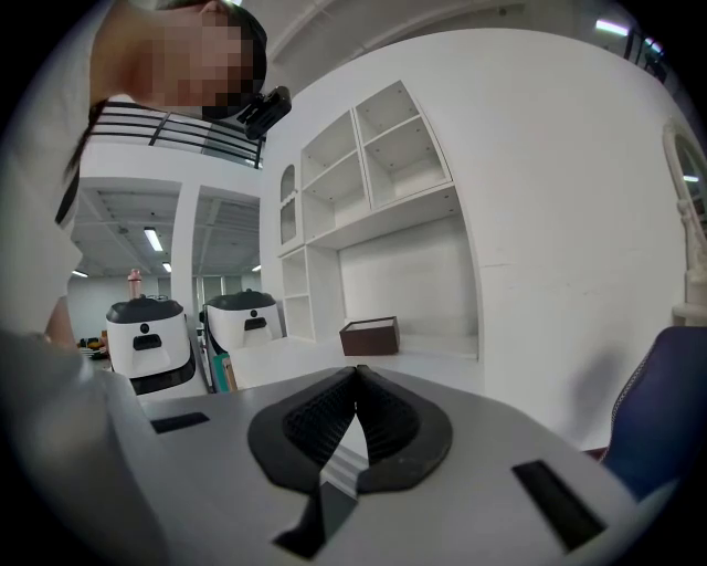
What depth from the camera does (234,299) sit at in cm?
100.5

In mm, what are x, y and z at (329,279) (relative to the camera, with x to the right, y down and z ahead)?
(-138, -30, 904)

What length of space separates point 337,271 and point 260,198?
1.75 m

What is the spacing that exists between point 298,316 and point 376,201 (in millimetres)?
796

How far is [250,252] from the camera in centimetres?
403.4

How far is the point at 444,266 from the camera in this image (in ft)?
2.08

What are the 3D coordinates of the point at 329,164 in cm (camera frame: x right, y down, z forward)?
(-17.0, -80.8, 97.5)

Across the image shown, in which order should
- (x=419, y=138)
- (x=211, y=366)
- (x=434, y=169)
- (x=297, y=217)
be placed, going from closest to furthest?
(x=419, y=138)
(x=434, y=169)
(x=297, y=217)
(x=211, y=366)

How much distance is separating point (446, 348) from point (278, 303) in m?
1.45

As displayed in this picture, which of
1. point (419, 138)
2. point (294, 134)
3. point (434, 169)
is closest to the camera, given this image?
point (419, 138)

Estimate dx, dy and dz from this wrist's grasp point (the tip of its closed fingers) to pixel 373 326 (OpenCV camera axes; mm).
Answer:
(73, 94, 465)

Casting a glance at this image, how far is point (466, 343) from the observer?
48.5cm

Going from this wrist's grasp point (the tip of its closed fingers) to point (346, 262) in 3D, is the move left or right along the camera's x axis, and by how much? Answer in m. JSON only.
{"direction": "left", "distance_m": 0.044}

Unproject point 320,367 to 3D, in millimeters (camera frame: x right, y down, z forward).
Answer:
(-111, 269, 505)

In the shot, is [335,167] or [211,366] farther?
[211,366]

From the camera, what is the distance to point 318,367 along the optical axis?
50.7 centimetres

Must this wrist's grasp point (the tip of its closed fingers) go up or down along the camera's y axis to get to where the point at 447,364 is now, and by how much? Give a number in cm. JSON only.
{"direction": "down", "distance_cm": 16.6}

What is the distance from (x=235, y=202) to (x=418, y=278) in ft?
7.82

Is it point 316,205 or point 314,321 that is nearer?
point 314,321

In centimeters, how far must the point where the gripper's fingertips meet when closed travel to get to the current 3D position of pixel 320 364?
49.3

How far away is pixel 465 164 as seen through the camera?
0.53 meters

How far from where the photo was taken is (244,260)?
4531 mm

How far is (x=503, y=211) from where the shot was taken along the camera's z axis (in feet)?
1.55

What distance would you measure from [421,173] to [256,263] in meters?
5.59

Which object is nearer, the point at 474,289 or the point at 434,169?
the point at 474,289

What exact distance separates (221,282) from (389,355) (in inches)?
275.38

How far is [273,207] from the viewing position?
60.83 inches
